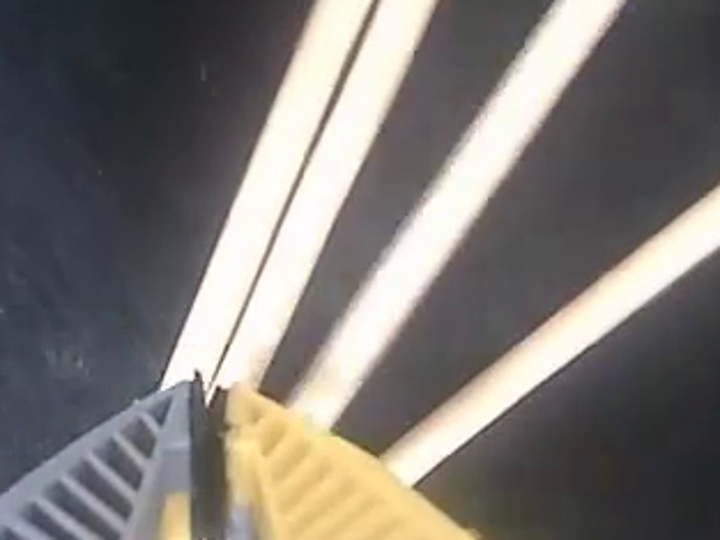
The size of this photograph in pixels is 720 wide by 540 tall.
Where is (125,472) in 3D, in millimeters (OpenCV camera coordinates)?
(-25, 21, 110)

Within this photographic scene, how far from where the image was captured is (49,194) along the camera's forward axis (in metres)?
0.128

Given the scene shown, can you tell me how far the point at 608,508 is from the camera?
0.470 ft

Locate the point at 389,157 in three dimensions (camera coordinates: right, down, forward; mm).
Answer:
(4, -14, 128)

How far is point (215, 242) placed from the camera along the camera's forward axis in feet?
0.427

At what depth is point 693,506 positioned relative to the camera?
14.3 centimetres

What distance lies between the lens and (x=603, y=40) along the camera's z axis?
0.124 m

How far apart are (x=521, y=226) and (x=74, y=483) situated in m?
0.062

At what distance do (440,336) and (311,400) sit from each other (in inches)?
0.74

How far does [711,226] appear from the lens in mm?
131

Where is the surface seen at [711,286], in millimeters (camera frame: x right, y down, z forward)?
(44, 2, 134)

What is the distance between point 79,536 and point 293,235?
47mm

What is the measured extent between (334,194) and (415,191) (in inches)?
0.40

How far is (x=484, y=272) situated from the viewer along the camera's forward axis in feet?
0.437

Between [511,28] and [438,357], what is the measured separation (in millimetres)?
42

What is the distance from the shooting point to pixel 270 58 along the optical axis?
4.87 inches

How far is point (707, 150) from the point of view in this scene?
12.8 cm

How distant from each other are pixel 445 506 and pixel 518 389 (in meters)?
0.020
